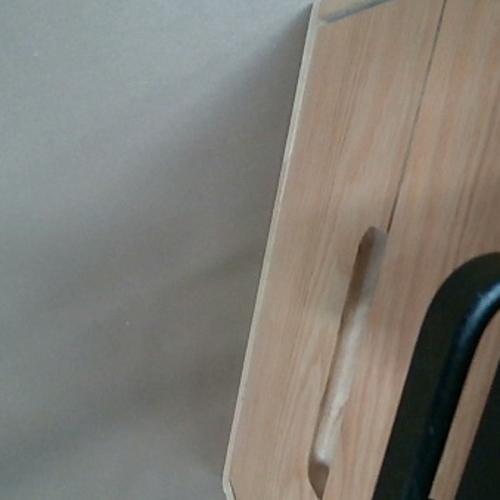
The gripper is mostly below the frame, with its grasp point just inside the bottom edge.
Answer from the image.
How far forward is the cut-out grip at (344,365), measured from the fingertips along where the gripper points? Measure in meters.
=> around 0.079 m
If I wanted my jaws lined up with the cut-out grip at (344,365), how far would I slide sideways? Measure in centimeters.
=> right 4.1 cm
